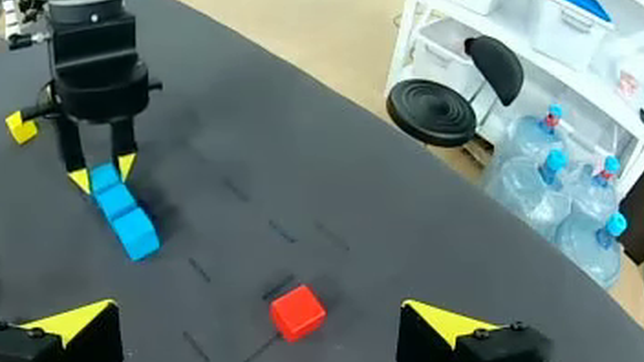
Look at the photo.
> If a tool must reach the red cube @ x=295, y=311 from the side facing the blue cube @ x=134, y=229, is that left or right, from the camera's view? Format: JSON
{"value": "left"}
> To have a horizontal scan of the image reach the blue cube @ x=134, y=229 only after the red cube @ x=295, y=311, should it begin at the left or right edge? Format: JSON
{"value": "right"}
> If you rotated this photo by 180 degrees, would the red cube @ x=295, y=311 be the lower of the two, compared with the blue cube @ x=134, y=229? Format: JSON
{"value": "no"}
